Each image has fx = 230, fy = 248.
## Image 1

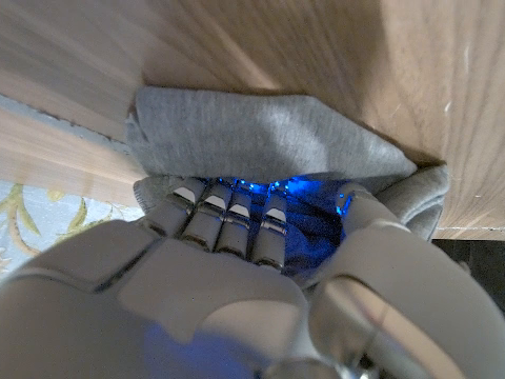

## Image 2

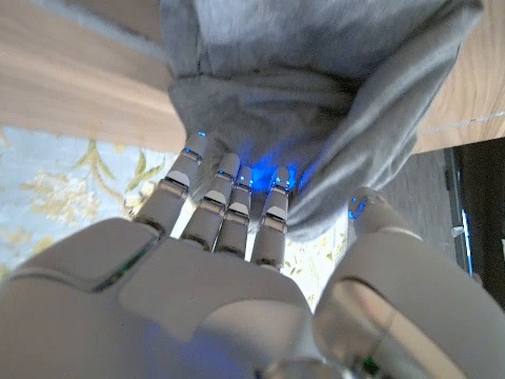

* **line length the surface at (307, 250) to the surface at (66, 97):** 76.7 centimeters
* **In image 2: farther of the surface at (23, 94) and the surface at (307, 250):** the surface at (307, 250)
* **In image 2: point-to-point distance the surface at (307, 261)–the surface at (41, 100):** 78.4 centimeters
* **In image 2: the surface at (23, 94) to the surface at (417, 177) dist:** 196.2 centimeters
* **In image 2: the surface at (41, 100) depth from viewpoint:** 26.3 centimeters
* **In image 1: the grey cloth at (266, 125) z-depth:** 10.5 centimeters
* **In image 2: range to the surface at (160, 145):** 43.4 centimeters
